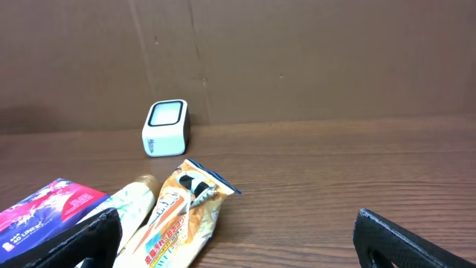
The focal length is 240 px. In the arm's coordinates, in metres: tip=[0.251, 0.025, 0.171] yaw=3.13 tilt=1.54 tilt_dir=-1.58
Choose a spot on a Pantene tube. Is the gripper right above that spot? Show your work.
Pantene tube: pixel (132, 200)
Where the gripper would land: below the picture
Offset right in the picture ≈ -0.162 m
Offset up in the picture ≈ 0.188 m
Picture right, in the arm's axes = (cos(yaw), sin(yaw)) = (cos(3.13), sin(3.13)) = (-1.000, 0.012)
Picture up, in the arm's axes = (-sin(yaw), cos(yaw)) = (-0.012, -1.000)
Move = offset right · picture right + offset up · picture up = -0.162 · (-1.000, 0.012) + 0.188 · (-0.012, -1.000) = (0.160, -0.190) m
Goal = tip + move = (0.251, 0.025) + (0.160, -0.190) = (0.411, -0.165) m
Distance to move = √(0.160² + (-0.190)²) = 0.248 m
Lined up (within 0.02 m)? 0.248 ≥ 0.02, so no
